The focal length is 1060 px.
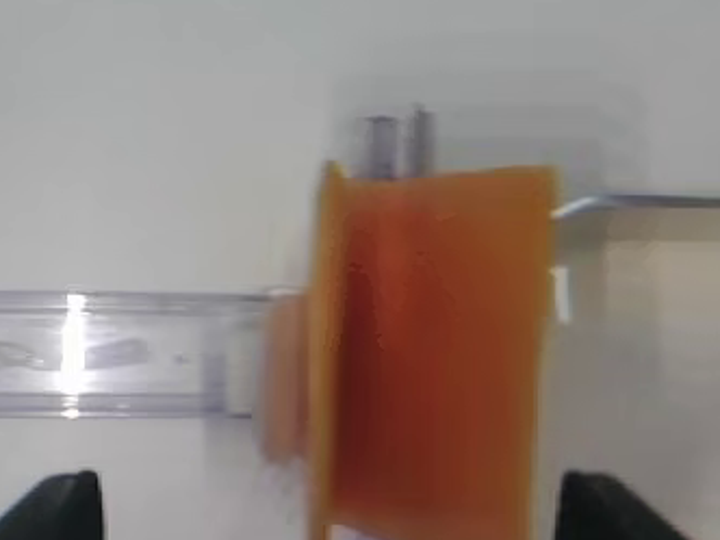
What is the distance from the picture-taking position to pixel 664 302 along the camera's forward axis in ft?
0.997

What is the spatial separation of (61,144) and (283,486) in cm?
11.3

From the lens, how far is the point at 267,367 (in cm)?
28.3

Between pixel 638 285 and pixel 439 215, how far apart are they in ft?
0.284

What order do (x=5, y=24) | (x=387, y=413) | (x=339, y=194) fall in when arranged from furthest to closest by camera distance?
(x=5, y=24) → (x=387, y=413) → (x=339, y=194)

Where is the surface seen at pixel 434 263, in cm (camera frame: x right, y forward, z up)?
(1.7, 24.4, 0.1)

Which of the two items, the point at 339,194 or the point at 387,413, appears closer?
the point at 339,194

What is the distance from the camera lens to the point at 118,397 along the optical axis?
0.961 ft

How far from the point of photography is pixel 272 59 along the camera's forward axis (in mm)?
295

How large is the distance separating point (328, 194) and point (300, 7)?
0.108m

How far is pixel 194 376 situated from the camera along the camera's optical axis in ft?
0.964

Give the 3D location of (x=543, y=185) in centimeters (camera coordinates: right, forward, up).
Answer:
(3.6, 21.2, 1.7)

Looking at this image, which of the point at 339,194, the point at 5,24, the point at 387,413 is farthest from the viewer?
the point at 5,24

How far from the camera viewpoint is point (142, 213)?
29.3cm

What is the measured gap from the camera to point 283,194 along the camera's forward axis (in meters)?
0.295

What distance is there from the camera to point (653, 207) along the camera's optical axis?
0.286 metres

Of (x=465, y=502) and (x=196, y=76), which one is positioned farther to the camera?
(x=196, y=76)

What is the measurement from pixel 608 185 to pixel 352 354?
88 mm

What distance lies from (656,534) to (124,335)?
213 millimetres

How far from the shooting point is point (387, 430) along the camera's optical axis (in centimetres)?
25.6

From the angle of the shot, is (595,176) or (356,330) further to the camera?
(595,176)

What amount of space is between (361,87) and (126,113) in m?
0.065

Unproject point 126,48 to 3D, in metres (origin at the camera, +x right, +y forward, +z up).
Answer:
(-0.065, 0.293, 0.061)
